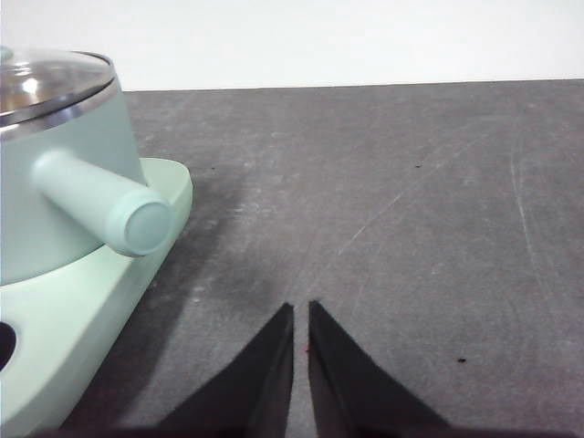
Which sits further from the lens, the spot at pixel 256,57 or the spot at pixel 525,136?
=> the spot at pixel 256,57
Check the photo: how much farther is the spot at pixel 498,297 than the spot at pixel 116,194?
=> 4.1 inches
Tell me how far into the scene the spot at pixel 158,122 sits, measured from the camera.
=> 23.1 inches
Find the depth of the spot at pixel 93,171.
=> 7.8 inches
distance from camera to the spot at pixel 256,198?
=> 16.0 inches
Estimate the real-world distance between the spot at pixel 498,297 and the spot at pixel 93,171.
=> 10.2 inches
